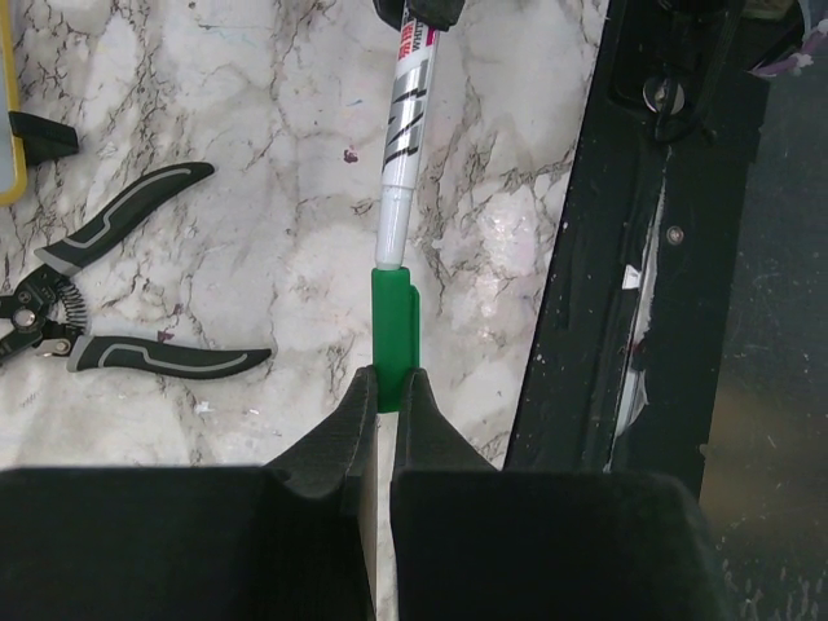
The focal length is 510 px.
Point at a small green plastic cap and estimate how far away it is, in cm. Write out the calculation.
Position in the image: (395, 300)
Edges: (372, 340), (418, 339)
Size in pixels = sqrt((418 - 372)**2 + (340 - 339)**2) = 46 px
Real size ~ 1.3 cm
Depth = focal length * real size / size in pixels = 510 * 1.3 / 46 = 14.4 cm
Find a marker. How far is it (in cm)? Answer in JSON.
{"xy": [418, 44], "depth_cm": 12.8}
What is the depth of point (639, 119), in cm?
34.5
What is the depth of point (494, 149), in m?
0.328
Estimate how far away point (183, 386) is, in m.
0.283
